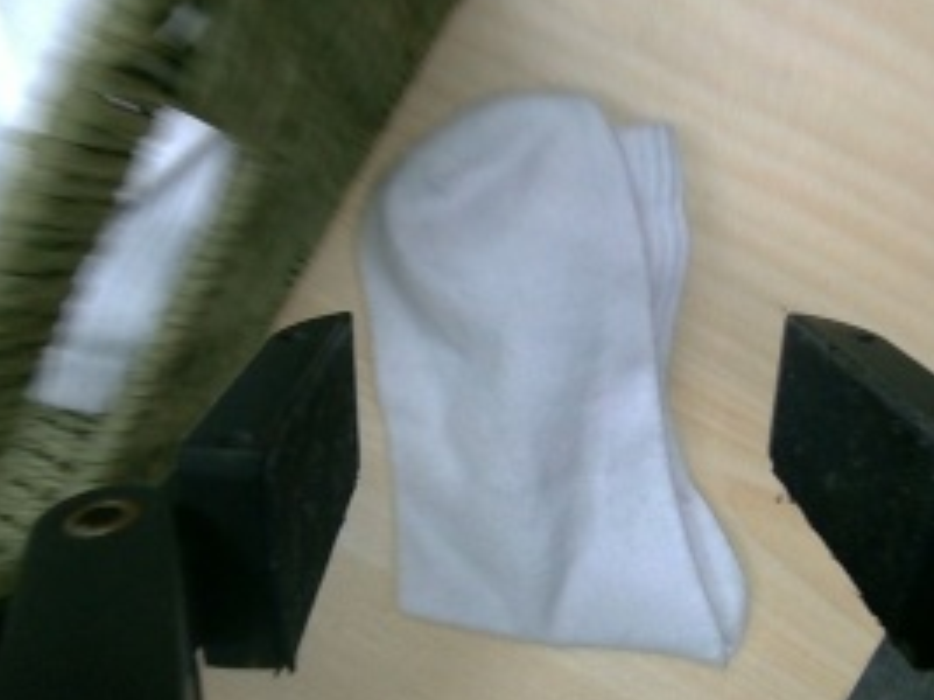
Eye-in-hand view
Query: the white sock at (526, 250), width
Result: Maybe 3 in.
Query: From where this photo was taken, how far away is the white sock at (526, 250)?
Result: The depth is 8 in.
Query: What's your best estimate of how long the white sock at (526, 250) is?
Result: 6 in or so.
